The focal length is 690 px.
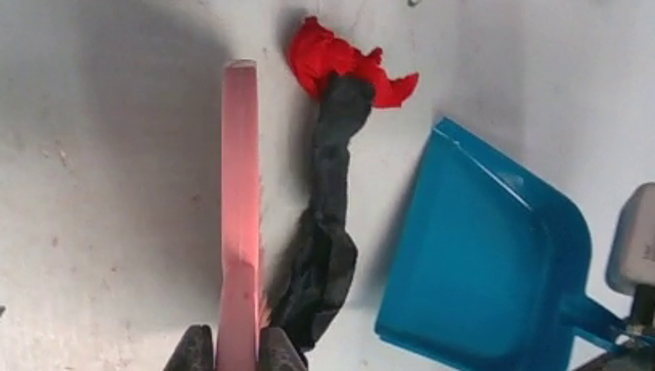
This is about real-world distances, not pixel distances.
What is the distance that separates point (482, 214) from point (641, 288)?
0.440 ft

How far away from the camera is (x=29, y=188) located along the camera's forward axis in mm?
222

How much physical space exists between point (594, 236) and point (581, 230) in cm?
14.8

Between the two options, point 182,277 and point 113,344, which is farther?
point 182,277

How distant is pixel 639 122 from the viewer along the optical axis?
58.0 cm

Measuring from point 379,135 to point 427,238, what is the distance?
63 millimetres

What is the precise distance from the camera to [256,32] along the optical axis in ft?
0.953

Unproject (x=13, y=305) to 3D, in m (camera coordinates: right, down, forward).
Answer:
(-0.106, 0.040, 0.219)

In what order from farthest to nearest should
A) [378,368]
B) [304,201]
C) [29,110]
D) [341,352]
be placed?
[378,368], [341,352], [304,201], [29,110]

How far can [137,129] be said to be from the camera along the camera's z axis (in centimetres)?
25.1

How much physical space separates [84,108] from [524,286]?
275 millimetres

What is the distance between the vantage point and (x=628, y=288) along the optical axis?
0.275 metres

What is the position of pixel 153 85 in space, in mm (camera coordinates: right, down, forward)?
(-65, -37, 256)

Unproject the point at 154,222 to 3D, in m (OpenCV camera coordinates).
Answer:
(-0.066, 0.014, 0.259)

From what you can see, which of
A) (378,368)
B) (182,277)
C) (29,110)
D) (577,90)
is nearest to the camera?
(29,110)

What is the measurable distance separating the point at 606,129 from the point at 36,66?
0.432 metres

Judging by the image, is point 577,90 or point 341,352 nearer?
point 341,352

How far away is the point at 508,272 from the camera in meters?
0.403

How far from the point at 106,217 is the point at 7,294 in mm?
45

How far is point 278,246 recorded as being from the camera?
1.005 feet

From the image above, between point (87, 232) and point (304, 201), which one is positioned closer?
point (87, 232)

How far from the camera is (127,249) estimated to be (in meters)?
0.250

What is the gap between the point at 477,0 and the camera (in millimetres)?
404
